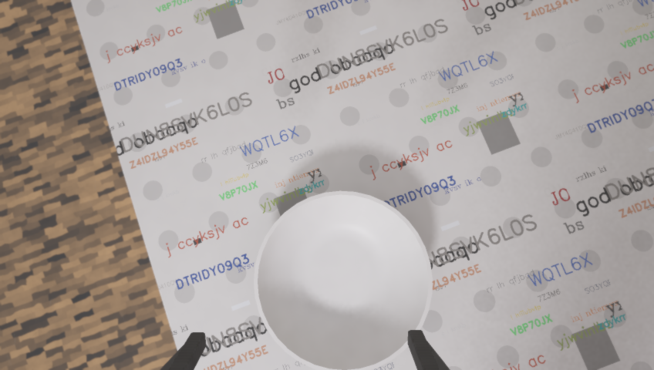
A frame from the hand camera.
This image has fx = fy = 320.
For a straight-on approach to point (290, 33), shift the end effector 2.3 centimetres to the left and 18.3 centimetres up.
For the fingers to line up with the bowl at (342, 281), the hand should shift 2.4 centimetres to the right.
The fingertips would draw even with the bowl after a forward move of 11.6 centimetres.
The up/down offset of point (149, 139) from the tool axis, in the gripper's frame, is 8.5 centimetres up.
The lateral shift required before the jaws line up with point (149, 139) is 15.5 centimetres to the left.
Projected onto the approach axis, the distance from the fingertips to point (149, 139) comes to 16.7 centimetres.
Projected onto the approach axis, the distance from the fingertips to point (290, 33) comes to 19.3 centimetres.
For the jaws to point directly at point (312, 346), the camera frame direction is down.
